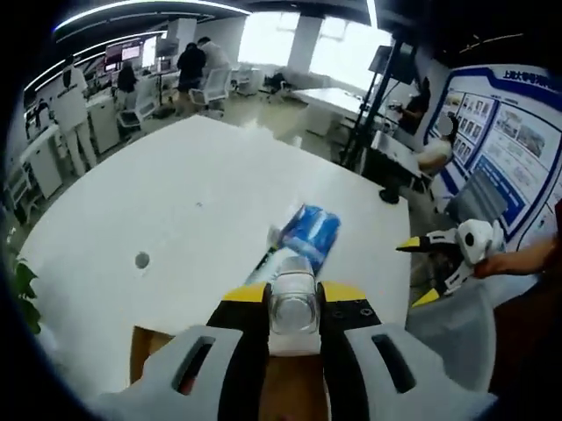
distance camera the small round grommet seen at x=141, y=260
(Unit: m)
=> about 0.302 m
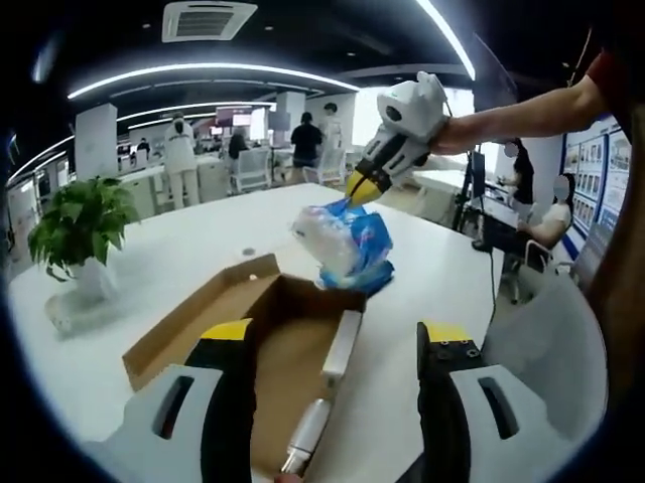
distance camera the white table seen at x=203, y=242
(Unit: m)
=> about 0.601 m
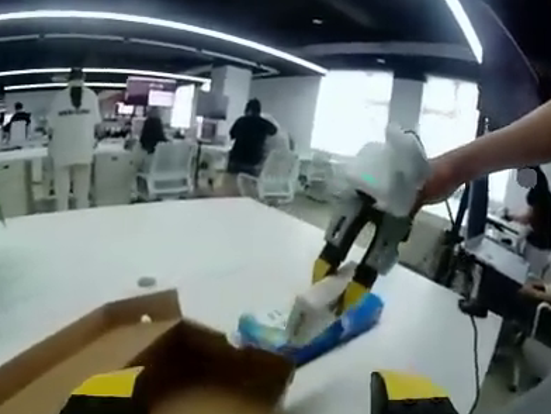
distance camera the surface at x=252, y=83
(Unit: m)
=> about 7.123 m
